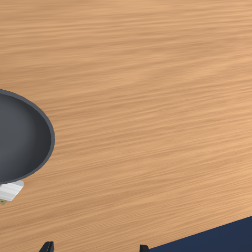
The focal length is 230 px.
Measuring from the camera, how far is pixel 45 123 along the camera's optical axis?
184mm

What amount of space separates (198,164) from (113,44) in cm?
20.5

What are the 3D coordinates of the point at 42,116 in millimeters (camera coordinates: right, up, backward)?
(-64, 7, -177)

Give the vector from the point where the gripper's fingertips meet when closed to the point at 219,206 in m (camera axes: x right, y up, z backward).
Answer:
(0.174, -0.077, -0.287)

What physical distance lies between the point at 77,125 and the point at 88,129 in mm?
12

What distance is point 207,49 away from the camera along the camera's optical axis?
21.7 centimetres

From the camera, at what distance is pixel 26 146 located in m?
0.21

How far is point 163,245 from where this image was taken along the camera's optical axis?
2189 millimetres

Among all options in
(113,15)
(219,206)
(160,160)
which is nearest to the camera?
(113,15)

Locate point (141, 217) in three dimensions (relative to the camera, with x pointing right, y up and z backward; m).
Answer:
(0.024, -0.136, -0.348)

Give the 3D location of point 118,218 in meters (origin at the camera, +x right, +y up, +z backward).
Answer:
(-0.011, -0.130, -0.330)

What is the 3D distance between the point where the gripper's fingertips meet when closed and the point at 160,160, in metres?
0.18

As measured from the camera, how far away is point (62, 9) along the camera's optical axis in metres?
0.16

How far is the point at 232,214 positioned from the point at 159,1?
1.337 feet

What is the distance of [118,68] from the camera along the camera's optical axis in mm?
200

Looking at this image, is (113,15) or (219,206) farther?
(219,206)

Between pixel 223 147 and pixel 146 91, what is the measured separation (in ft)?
0.51

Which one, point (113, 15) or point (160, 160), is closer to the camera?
point (113, 15)

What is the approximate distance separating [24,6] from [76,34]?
3.8 centimetres

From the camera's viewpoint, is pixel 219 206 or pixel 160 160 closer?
pixel 160 160

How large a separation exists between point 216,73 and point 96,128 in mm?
131

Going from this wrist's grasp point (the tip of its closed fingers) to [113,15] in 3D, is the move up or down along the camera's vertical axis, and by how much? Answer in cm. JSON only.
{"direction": "up", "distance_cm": 14.3}

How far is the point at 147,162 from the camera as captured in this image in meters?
0.28

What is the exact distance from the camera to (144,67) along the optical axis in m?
0.21

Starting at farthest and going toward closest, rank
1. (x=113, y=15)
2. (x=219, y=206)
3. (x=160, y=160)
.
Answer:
(x=219, y=206), (x=160, y=160), (x=113, y=15)

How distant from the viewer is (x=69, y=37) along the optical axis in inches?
6.81
